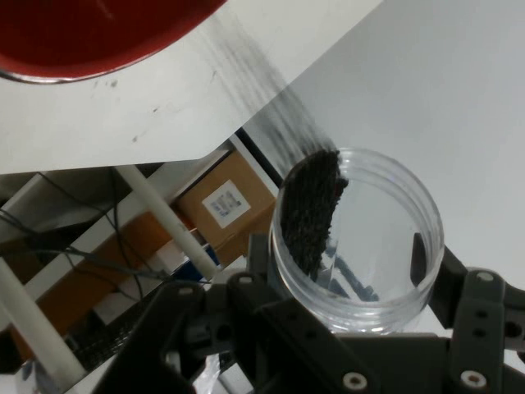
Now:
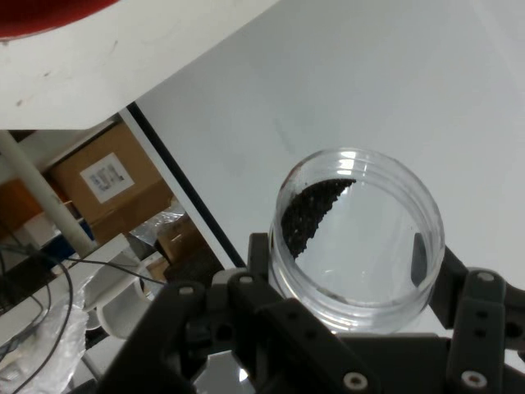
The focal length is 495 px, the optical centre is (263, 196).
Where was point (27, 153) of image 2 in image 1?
[155, 186]
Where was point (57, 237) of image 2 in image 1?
[186, 263]
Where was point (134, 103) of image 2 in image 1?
[242, 130]
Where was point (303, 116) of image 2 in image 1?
[415, 123]
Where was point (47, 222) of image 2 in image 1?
[176, 249]
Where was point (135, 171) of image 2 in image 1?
[251, 196]
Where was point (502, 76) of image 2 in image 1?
out of view
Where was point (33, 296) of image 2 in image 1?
hidden
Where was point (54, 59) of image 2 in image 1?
[160, 95]
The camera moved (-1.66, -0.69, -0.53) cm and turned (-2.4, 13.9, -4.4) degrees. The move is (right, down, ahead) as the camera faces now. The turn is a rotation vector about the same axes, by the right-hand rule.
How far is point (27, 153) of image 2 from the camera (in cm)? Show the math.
Match in image 1: (155, 186)
Lens distortion: small
Without the rotation = (155, 186) rotated by (2.4, -13.9, 4.4) degrees = (21, 149)
Parallax in x = 21 - 27 = -6 px, too small to triangulate
Depth ≈ 110.5 cm
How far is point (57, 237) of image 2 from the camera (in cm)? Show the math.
Match in image 1: (186, 263)
Lens distortion: small
Without the rotation = (186, 263) rotated by (2.4, -13.9, 4.4) degrees = (52, 235)
Parallax in x = 52 - 57 = -5 px, too small to triangulate
Depth ≈ 124.3 cm
